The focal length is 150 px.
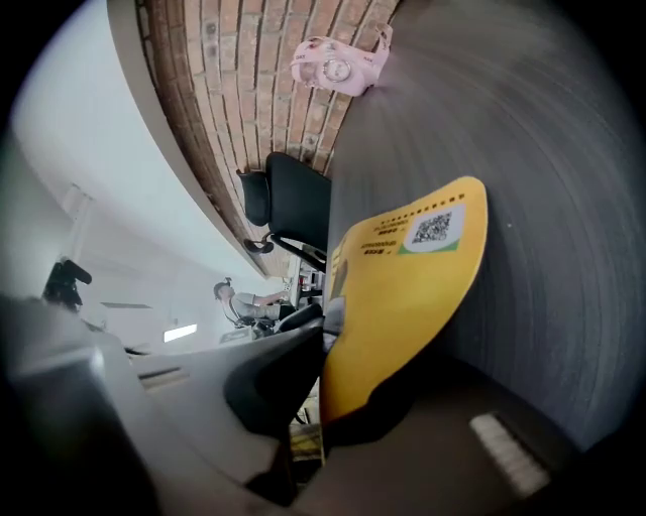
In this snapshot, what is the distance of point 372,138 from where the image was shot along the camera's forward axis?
19.7 centimetres

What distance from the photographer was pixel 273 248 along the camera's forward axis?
1.145m

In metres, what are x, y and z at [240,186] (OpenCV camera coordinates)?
(-0.484, -0.384, 0.752)

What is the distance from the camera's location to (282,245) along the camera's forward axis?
82.9 centimetres

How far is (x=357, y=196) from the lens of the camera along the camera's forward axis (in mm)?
236

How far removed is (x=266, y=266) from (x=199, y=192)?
2.366m

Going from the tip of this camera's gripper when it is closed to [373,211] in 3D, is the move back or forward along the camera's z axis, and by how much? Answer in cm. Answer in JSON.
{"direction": "forward", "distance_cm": 7.1}

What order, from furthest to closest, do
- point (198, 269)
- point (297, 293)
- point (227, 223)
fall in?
1. point (198, 269)
2. point (297, 293)
3. point (227, 223)

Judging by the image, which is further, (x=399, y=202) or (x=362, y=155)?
(x=362, y=155)

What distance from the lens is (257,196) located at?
0.669m

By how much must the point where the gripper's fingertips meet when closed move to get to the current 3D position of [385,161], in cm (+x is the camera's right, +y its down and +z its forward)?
(7.8, -16.6, 5.4)

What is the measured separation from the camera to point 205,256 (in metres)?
1.920

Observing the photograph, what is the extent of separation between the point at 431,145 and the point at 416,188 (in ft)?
0.125

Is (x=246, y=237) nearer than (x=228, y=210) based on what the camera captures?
No

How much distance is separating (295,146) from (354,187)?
44.0 centimetres

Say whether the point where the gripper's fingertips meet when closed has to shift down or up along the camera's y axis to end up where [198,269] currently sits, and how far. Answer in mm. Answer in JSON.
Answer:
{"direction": "down", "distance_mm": 314}

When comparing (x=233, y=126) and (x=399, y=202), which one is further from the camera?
(x=233, y=126)

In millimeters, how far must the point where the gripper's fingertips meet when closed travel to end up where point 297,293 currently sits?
1408

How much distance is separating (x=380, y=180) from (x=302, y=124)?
0.466 metres

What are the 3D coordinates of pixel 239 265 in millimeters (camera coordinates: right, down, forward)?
(-1459, 182, 2356)

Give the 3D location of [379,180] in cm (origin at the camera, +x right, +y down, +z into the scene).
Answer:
(6.5, -9.2, 17.2)

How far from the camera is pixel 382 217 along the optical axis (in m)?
0.152

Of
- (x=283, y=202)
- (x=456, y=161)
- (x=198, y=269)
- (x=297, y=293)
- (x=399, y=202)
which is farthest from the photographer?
(x=198, y=269)

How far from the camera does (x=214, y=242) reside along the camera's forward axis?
128.0 cm

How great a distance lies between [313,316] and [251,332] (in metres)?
0.124

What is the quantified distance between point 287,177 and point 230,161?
316 mm

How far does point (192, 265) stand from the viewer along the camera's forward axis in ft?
9.344
